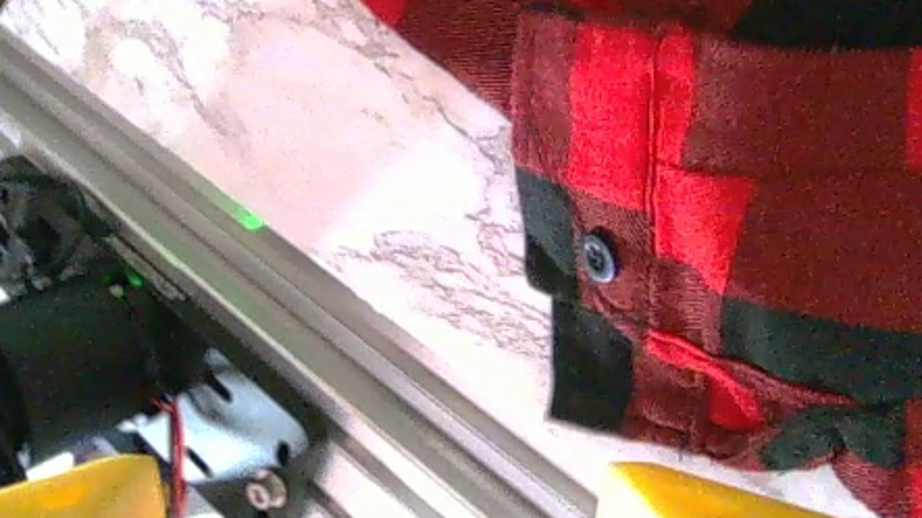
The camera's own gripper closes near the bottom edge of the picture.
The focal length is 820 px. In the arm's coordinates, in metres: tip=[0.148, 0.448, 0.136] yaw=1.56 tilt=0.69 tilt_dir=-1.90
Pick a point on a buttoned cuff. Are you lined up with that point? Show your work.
Buttoned cuff: pixel (689, 244)
Where the gripper would land if lowered straight down: (685, 272)
Gap right in the image ≈ 0.001 m
Gap up in the image ≈ 0.007 m
Image right, in the arm's axes = (cos(yaw), sin(yaw)) = (cos(1.56), sin(1.56)) = (0.011, 1.000)
Image up, in the arm's axes = (-sin(yaw), cos(yaw)) = (-1.000, 0.011)
Move = gap right * image right + gap up * image up = 0.001 * (0.011, 1.000) + 0.007 * (-1.000, 0.011) = (-0.007, 0.001) m
New position = tip + move = (0.148, 0.448) + (-0.007, 0.001) = (0.141, 0.449) m
Length of the move = sqrt((-0.007)^2 + 0.001^2) = 0.007 m
Lined up (within 0.02 m)? 0.007 < 0.02, so yes
